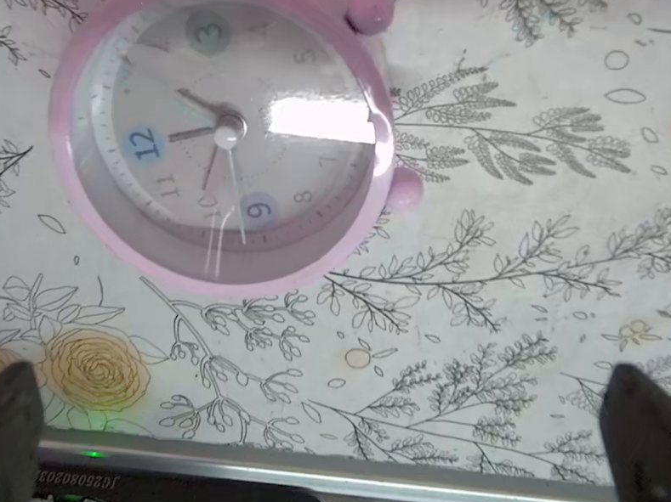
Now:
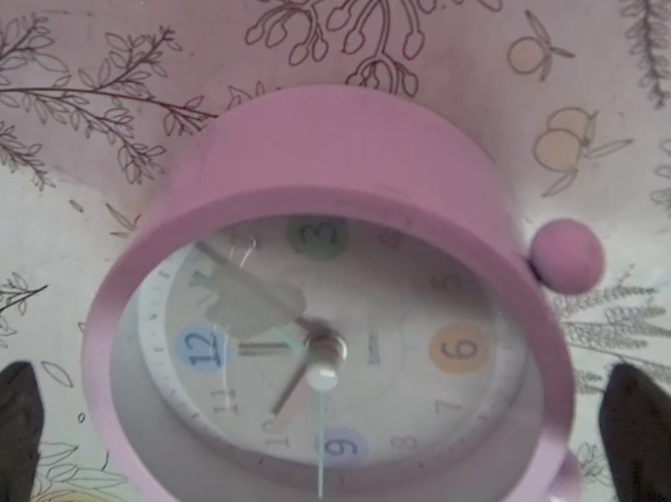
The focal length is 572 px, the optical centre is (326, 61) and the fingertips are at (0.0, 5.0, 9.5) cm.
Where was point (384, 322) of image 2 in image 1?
[267, 97]
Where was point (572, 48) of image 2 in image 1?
out of view
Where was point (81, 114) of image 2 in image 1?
out of view
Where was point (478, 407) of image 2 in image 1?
[349, 157]
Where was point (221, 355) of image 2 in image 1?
[158, 147]
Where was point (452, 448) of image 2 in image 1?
[338, 196]
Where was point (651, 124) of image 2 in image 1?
out of view
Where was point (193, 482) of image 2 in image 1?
[156, 251]
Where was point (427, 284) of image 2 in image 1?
[291, 60]
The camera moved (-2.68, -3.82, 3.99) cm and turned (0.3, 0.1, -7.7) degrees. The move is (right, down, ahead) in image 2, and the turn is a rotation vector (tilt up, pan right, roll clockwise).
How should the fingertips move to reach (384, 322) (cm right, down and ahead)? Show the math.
In image 1: (267, 97)
Lens distortion: small
Corrected for the turn = (267, 97) rotated by (-0.3, -0.1, 7.7) degrees = (261, 92)
Parallax in y = 92 - 322 = -230 px
Pixels from centre = 92 - 61 = 31 px
Depth = (focal length · move down - pixels from centre · move ahead) / parallax = (572 · (-3.82) - 31 · 3.99) / (-230) = (-2185.04 - 123.69) / (-230) = -2308.73 / (-230) = 10.0 cm
Right of the camera ≈ 1.0 cm
Down from the camera ≈ 4.3 cm
Offset = (right, down, depth) - fingertips = (1.0, 4.3, 10.0) - (0.0, 5.0, 9.5) = (1.0, -0.7, 0.5) cm
Between the fingers? maybe
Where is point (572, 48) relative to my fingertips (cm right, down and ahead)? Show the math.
In image 1: out of view, so can't triangulate
Depth by eye ≈ 10.8 cm
Right of the camera = (x - centre x) · depth / focal length = (572 - 326) · 10.8 / 572 = 4.6 cm
Down from the camera = (y - centre y) · depth / focal length = (48 - 61) · 10.8 / 572 = -0.2 cm
Offset = (right, down, depth) - fingertips = (4.6, -0.2, 10.8) - (0.0, 5.0, 9.5) = (4.6, -5.2, 1.3) cm
Between the fingers? no
